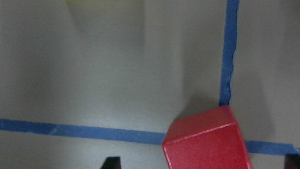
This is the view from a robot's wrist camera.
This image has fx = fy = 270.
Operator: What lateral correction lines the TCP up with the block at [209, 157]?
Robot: About 0.2 in right, I think.
